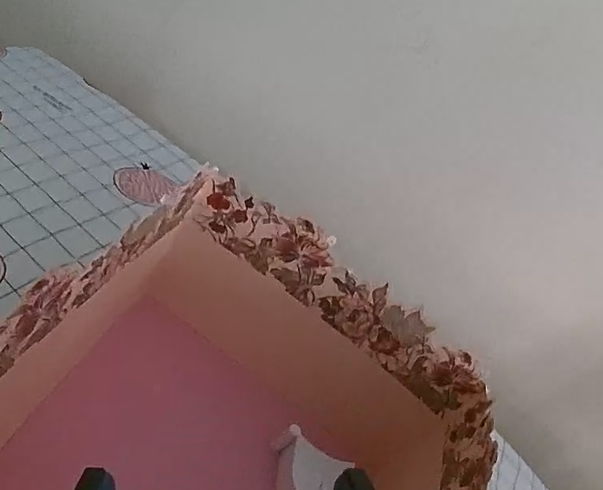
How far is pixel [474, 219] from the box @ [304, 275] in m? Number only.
0.280
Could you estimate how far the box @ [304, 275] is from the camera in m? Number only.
0.305
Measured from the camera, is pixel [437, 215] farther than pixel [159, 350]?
Yep
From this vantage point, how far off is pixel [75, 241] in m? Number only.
0.343
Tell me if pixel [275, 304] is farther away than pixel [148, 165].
Nope
